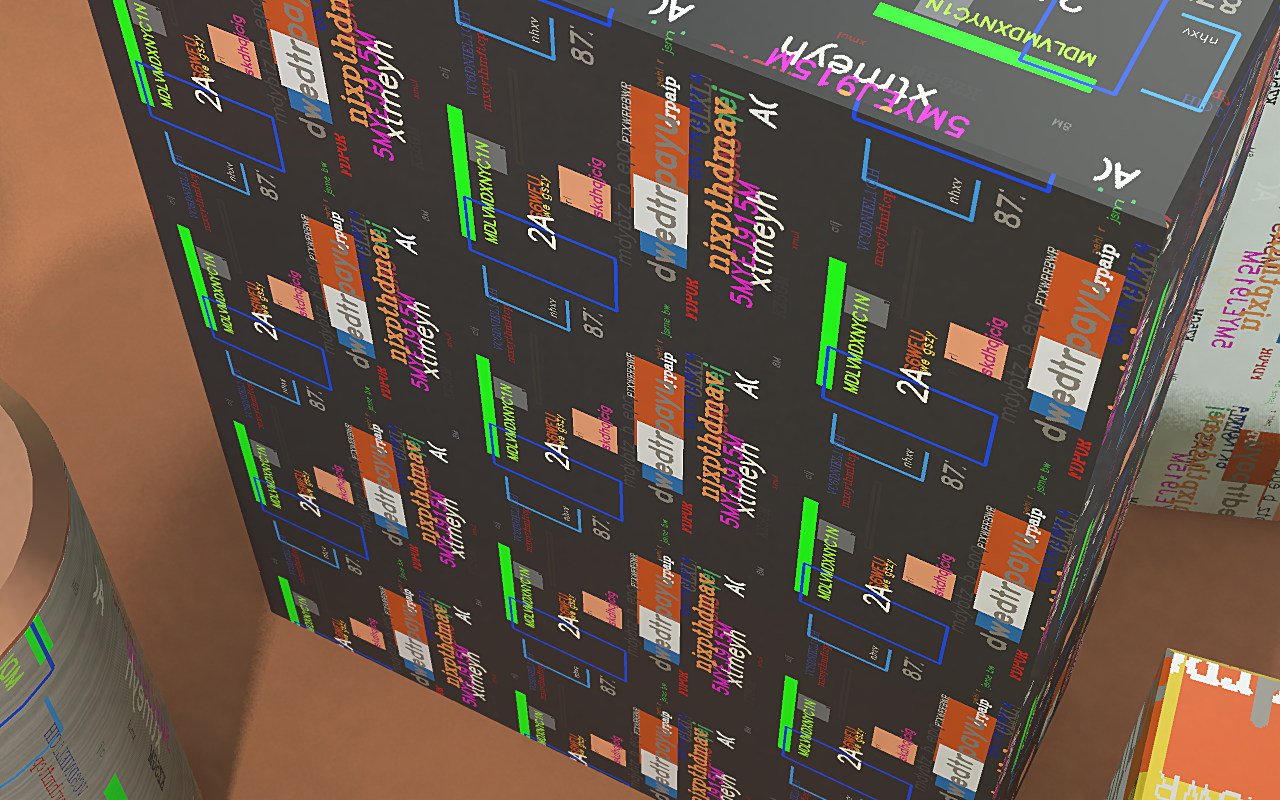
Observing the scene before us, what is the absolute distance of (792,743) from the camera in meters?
0.352

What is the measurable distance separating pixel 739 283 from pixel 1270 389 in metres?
0.173

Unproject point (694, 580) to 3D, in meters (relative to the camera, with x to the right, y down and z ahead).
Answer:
(0.008, 0.028, 0.326)

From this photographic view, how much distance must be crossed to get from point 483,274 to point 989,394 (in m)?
0.074

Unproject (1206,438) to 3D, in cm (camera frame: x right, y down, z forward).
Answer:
(11.0, 0.7, 41.3)

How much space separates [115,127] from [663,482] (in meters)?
0.240

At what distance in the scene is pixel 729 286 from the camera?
0.864ft

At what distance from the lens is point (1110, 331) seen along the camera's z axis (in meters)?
0.235

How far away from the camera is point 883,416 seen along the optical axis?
0.268 m

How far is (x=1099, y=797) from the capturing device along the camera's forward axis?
39.9 centimetres

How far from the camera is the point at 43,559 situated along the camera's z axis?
0.291m

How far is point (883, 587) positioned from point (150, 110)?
123 millimetres

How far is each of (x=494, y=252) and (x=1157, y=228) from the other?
9.7 cm

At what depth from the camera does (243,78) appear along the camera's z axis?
0.923 ft

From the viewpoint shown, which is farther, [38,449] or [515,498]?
[515,498]

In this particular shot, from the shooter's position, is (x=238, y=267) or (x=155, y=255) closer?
(x=238, y=267)

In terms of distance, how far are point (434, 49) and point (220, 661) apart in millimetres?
194

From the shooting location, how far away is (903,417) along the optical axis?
0.266 m

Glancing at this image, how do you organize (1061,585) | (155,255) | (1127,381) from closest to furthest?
(1127,381) → (1061,585) → (155,255)

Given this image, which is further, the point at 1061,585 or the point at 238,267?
the point at 238,267

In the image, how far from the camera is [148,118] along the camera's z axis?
11.86 inches

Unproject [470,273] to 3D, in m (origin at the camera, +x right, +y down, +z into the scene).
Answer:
(-0.023, -0.017, 0.290)

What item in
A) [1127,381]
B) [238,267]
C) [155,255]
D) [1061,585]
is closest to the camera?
[1127,381]
